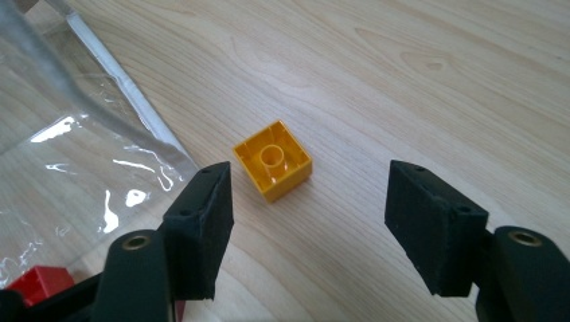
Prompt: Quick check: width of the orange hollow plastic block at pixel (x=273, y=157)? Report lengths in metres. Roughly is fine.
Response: roughly 0.03 metres

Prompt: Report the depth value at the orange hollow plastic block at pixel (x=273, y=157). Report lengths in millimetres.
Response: roughly 161 millimetres

